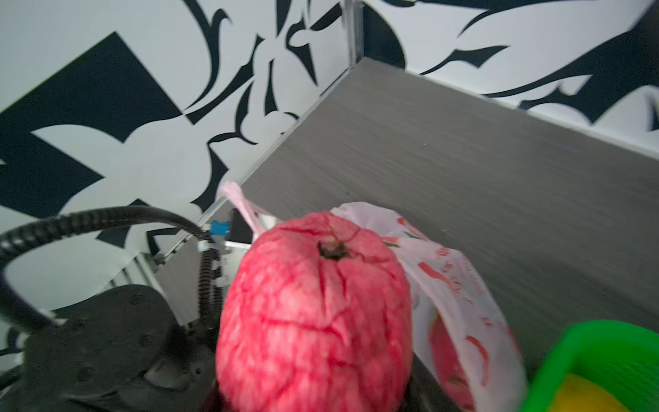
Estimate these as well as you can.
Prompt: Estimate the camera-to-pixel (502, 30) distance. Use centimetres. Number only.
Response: 43.9

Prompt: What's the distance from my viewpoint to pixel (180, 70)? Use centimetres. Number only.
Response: 39.3

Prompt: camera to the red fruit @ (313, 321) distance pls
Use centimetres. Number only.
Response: 6.1

